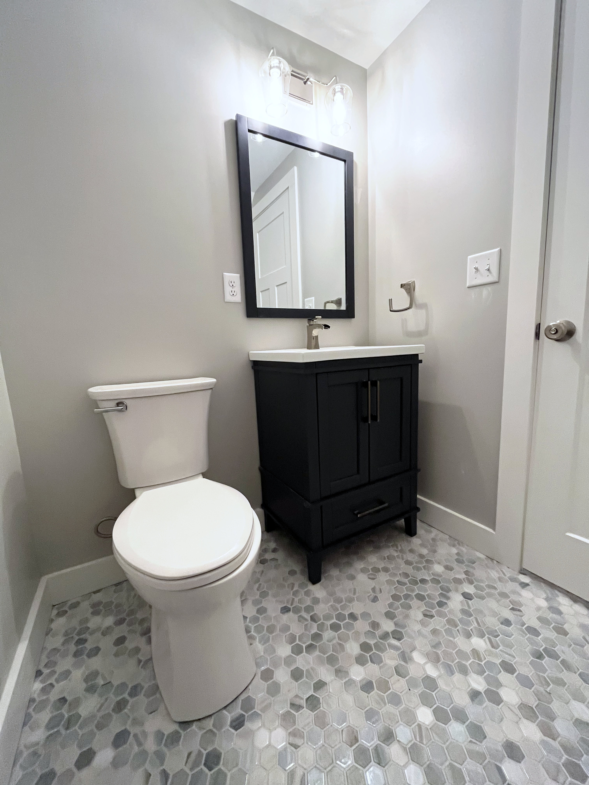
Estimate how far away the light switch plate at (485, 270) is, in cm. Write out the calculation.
Endpoints: (499, 248), (467, 287)
Physical size ~ 18.1 cm
Apparent size = sqrt((499 - 467)**2 + (287 - 248)**2) = 50 px
Focal length ~ 310 px
Depth = focal length * physical size / apparent size = 310 * 18.1 / 50 = 112.2 cm
